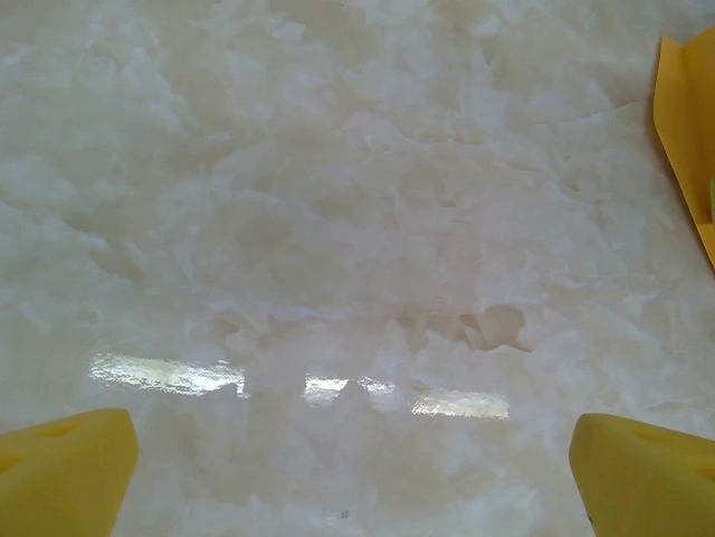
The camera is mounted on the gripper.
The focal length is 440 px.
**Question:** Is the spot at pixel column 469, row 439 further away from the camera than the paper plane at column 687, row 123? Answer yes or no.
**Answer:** no

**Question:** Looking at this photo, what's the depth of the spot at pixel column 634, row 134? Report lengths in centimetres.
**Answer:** 29.7

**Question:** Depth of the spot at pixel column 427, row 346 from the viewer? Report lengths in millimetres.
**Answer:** 242

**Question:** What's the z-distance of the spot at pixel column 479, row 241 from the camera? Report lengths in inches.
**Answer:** 10.2

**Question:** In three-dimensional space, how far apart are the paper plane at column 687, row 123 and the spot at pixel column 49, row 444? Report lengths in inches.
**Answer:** 15.3

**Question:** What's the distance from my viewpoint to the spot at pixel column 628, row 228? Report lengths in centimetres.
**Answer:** 28.0

